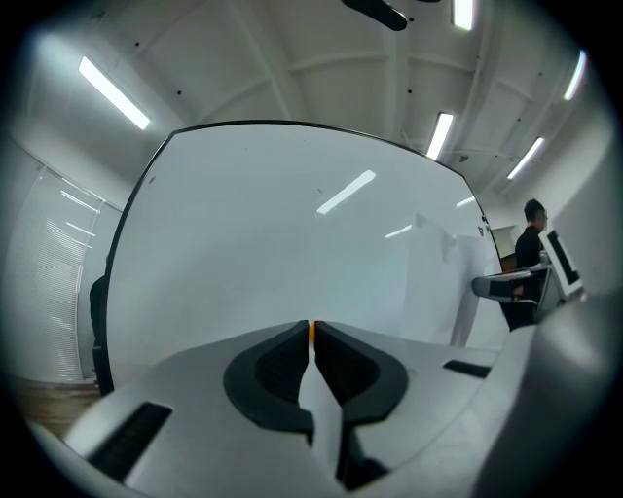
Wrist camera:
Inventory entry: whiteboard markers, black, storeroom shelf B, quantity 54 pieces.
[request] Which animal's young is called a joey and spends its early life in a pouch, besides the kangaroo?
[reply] The koala, for example
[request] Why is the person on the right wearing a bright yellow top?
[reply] The person's top is actually black, not bright yellow.
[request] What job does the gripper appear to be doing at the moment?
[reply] It seems to be facing a whiteboard with nothing clearly held in its jaws, so the exact task isn't clear.
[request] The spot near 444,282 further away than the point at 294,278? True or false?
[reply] True
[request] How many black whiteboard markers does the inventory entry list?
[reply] The entry lists 54 pieces.
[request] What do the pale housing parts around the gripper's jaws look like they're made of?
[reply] Plastic, by the look of it
